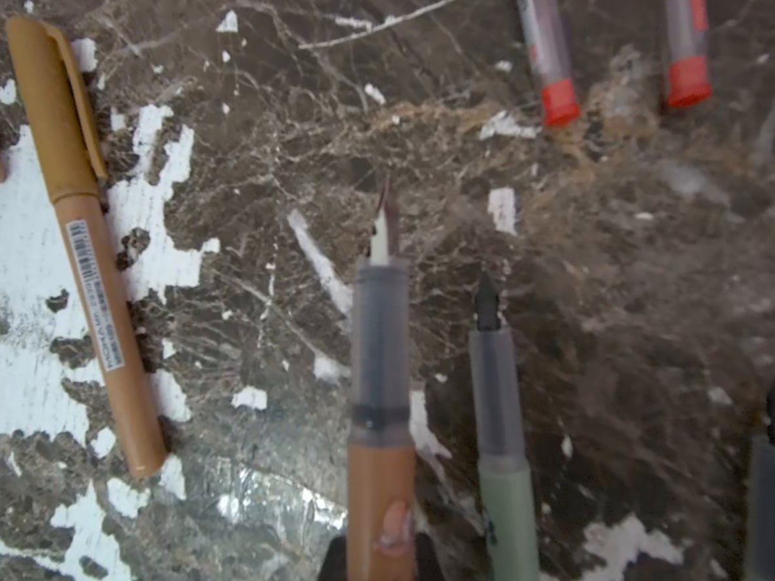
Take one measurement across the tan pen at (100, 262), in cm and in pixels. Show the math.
True size ≈ 13.5 cm
Endpoints: (32, 20), (158, 469)
Apparent size = √((158 - 32)² + (469 - 20)²) = 466 px
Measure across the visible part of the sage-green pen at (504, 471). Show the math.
True size ≈ 1.1 cm
Endpoints: (480, 474), (529, 469)
Apparent size = √((529 - 480)² + (474 - 469)²) = 49 px
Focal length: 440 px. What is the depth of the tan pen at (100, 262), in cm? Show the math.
Distance = focal length · true size / apparent size = 440 · 13.5 / 466 = 12.7 cm
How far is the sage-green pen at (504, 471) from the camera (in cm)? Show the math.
Distance = focal length · true size / apparent size = 440 · 1.1 / 49 = 9.9 cm
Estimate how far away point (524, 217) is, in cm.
11.2
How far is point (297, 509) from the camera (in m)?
0.125
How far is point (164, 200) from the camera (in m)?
0.138
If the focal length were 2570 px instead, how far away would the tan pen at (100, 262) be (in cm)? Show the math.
Distance = focal length · true size / apparent size = 2570 · 13.5 / 466 = 74.5 cm
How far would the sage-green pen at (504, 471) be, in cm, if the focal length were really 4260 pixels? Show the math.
Distance = focal length · true size / apparent size = 4260 · 1.1 / 49 = 95.6 cm
